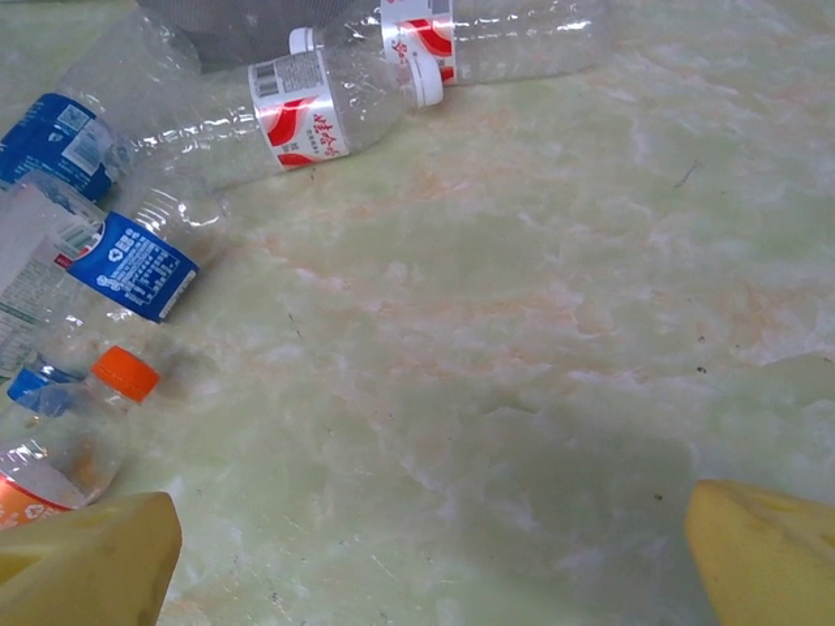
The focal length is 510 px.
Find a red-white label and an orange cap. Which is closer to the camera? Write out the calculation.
Red-white label: at (288, 85), depth ≈ 31.6 cm
Orange cap: at (118, 368), depth ≈ 25.6 cm
Comparison: 25.6 < 31.6
Answer: orange cap
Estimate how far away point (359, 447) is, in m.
0.265
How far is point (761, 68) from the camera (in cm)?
35.7
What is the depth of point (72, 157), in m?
0.330
